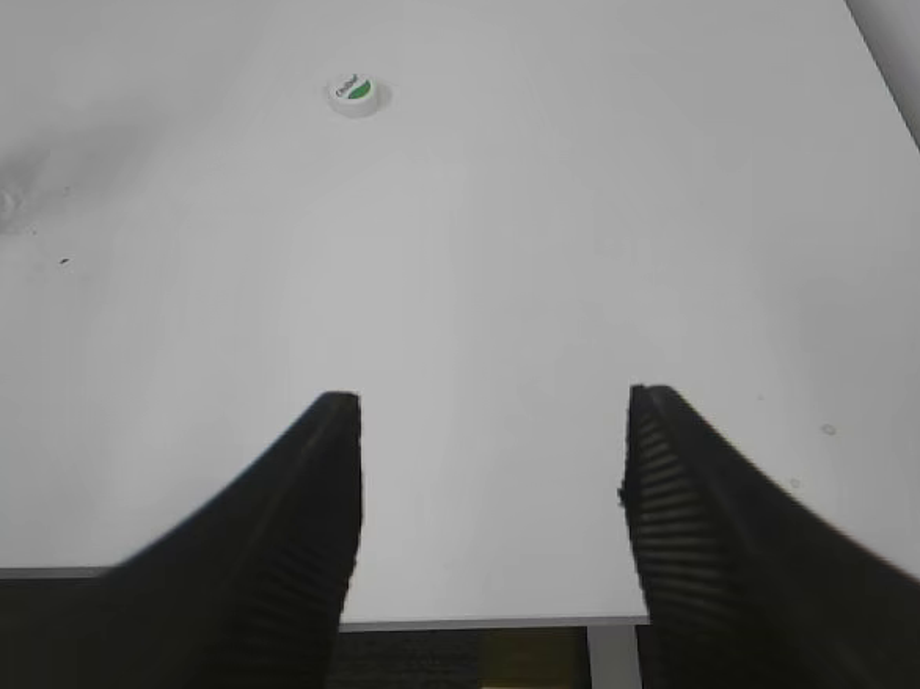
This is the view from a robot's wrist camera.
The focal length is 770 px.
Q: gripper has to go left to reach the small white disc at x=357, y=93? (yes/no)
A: yes
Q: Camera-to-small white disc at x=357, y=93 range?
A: about 49.6 cm
